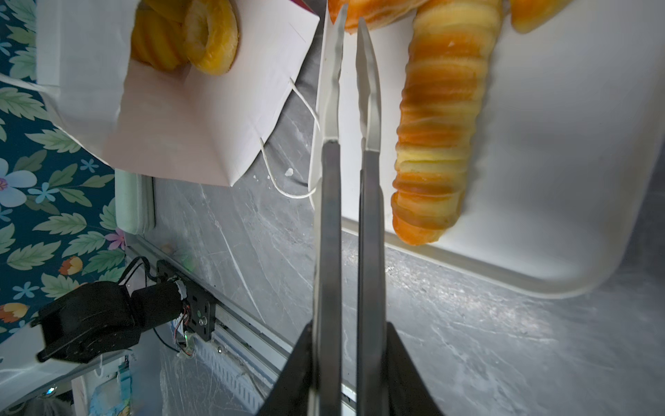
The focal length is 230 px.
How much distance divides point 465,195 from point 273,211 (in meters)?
0.212

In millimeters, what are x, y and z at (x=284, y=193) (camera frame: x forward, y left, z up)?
(271, 74, 8)

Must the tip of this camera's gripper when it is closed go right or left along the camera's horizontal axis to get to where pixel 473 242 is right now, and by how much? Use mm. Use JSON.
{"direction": "right", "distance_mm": 92}

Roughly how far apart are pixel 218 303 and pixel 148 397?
429 mm

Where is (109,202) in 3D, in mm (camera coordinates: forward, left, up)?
(561, 577, -4)

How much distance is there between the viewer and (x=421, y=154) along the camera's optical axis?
154 mm

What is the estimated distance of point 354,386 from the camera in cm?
23.2

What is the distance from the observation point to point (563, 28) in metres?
0.137

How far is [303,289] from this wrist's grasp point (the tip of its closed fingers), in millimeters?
185

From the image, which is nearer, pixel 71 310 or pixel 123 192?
pixel 71 310

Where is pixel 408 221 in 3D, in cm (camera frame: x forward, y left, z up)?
(16.2, -4.2, -1.3)

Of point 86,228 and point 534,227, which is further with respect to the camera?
point 86,228

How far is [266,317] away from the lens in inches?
12.08

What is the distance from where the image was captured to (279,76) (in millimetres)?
264

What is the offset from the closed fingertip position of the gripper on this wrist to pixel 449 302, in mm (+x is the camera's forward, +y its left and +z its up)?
(89, -81, -24)

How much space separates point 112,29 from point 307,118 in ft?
0.530

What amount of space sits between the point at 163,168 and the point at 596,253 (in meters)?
0.373

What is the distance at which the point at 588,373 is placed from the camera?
0.142 meters

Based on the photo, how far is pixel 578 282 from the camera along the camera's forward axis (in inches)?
5.36

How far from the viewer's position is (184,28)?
0.995 ft

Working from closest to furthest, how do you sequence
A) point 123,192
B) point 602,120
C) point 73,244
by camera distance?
point 602,120
point 123,192
point 73,244

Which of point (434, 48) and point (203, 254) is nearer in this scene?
point (434, 48)

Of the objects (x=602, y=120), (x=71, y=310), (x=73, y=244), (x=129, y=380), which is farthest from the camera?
(x=129, y=380)

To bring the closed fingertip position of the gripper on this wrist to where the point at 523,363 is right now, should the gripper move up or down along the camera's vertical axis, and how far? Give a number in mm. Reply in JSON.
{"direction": "down", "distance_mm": 54}

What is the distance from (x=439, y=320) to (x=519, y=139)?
138mm

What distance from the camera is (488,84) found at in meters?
0.159
